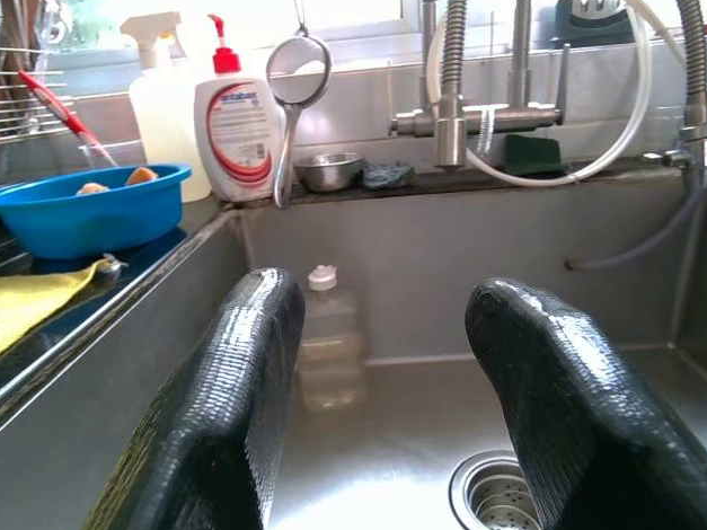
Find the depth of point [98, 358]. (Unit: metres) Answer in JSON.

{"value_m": 0.259}

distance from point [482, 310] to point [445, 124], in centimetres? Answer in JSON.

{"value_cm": 24.4}

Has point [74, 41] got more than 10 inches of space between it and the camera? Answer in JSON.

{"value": true}

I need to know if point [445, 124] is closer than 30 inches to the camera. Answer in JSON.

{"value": true}

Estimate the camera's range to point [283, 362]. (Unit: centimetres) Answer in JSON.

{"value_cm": 8.2}

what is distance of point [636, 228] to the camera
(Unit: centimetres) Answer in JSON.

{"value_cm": 50.5}

